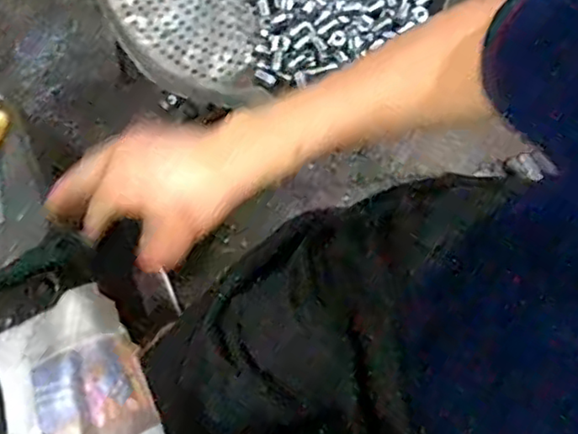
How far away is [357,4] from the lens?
62.0 centimetres

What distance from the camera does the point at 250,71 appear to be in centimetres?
63.4

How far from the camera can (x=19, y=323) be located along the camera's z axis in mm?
536

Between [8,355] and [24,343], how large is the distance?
0.56 inches

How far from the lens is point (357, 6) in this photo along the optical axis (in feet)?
2.031

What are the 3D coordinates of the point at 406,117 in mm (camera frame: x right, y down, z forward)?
(75, -65, 402)

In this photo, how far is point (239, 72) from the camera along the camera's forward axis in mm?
636

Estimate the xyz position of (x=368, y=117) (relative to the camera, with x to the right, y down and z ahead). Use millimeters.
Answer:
(51, -65, 403)

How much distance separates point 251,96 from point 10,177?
0.770 ft

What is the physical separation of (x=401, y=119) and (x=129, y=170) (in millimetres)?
176

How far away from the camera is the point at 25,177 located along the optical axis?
0.567m

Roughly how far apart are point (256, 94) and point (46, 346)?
29.5cm

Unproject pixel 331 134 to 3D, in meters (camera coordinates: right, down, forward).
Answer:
(0.028, -0.054, 0.405)

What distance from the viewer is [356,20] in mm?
619

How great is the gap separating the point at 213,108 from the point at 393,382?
1.009ft

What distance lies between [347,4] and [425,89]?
264 mm

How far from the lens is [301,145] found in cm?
40.6

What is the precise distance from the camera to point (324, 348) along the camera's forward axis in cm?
56.7
